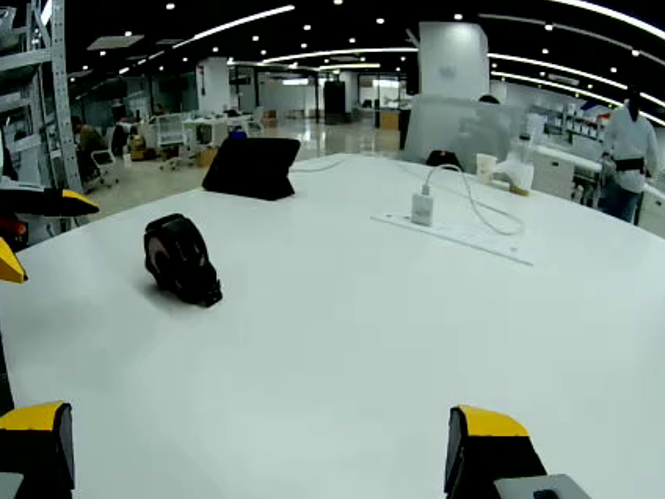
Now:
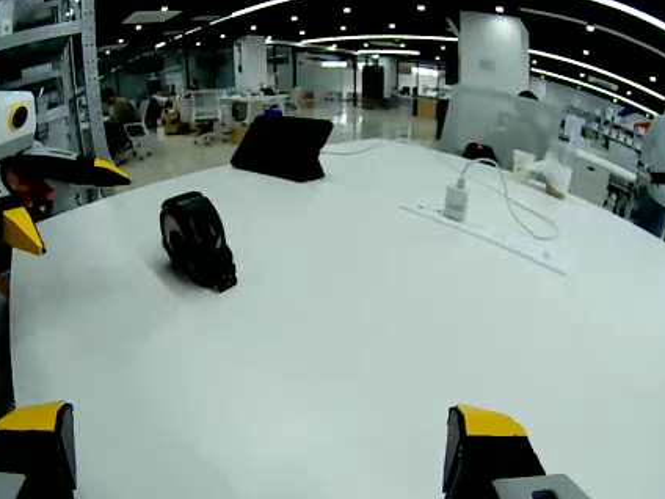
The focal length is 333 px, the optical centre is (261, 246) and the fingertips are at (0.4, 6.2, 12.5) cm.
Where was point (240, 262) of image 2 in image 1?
[223, 279]
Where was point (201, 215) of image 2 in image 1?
[185, 236]
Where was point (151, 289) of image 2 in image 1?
[138, 309]
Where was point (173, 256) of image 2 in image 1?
[158, 276]
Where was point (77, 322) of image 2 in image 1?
[69, 344]
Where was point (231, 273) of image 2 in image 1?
[216, 288]
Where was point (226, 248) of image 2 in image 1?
[210, 266]
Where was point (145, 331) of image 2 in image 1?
[137, 349]
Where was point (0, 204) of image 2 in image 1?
out of view
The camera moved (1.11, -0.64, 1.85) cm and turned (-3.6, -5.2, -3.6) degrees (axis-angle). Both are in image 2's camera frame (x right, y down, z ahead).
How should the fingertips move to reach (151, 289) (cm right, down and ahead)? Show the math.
Match in image 1: (138, 309)
Lens distortion: too large to triangulate
Depth by eye ~ 33.8 cm
Right of the camera ~ -11.7 cm
Down from the camera ~ 4.6 cm
Offset = (right, down, depth) - fingertips = (-11.7, 4.6, 33.8) - (0.4, 6.2, 12.5) = (-12.1, -1.6, 21.3) cm
Between the fingers? no
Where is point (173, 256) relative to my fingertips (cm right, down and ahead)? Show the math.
Match in image 1: (158, 276)
Lens distortion: too large to triangulate
Depth by eye ~ 36.4 cm
Right of the camera ~ -9.9 cm
Down from the camera ~ 1.1 cm
Offset = (right, down, depth) - fingertips = (-9.9, 1.1, 36.4) - (0.4, 6.2, 12.5) = (-10.3, -5.1, 23.9) cm
Between the fingers? no
